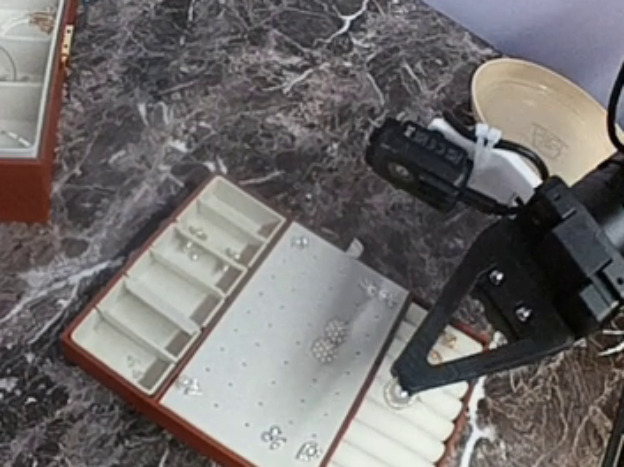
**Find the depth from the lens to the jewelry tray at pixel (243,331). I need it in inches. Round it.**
About 13 in.

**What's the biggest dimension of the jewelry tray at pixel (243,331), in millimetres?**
About 212 mm.

